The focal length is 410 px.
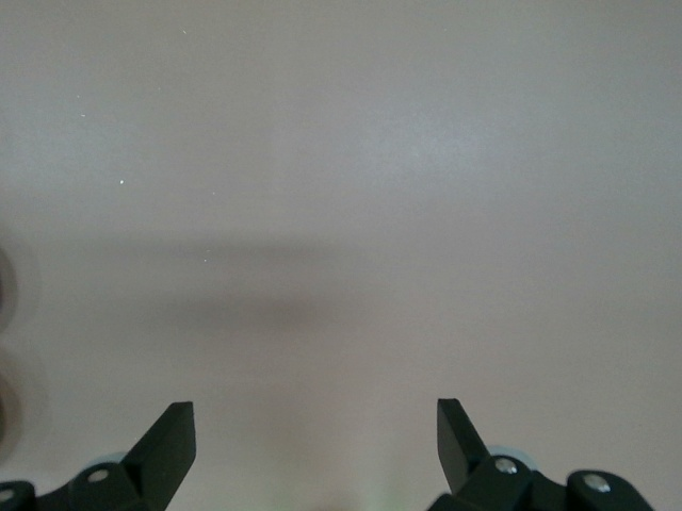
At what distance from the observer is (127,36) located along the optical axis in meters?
0.547

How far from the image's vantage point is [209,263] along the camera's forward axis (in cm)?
59.9

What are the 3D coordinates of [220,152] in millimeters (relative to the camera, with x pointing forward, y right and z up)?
(571, -172, 145)

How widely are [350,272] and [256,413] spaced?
0.269 metres

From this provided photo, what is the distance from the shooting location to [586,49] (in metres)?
0.533

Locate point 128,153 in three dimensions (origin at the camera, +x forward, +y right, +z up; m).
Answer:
(0.574, -0.302, 0.145)

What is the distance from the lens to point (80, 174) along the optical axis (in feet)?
1.907

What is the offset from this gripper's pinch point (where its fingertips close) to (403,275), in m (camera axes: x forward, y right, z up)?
(0.430, 0.096, 0.034)

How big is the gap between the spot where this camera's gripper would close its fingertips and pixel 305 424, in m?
0.519

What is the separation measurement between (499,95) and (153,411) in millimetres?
689

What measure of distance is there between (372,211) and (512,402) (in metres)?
0.361

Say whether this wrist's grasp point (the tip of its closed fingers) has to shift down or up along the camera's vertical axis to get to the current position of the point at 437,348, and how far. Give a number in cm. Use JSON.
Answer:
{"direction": "down", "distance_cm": 7.6}

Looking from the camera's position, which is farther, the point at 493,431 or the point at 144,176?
the point at 493,431

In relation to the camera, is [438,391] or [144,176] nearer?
[144,176]

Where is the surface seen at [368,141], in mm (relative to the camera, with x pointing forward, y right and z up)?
(562, 33, 158)

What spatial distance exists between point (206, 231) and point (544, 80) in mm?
505

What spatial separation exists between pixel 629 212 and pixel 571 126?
0.147 m

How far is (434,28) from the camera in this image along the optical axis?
534mm

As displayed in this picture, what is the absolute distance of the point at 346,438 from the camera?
0.642 m

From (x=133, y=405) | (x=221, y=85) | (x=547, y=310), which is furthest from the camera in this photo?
(x=133, y=405)

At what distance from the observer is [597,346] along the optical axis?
23.76 inches

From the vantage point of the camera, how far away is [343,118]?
557 millimetres

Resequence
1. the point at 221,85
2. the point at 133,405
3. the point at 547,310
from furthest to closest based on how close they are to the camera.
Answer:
the point at 133,405
the point at 547,310
the point at 221,85

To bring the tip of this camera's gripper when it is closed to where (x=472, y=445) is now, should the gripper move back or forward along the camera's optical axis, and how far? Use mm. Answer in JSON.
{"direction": "back", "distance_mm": 48}

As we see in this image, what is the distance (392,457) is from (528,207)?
0.431 metres

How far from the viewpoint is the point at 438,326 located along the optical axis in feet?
1.986

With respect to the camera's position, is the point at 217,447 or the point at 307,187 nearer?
the point at 307,187
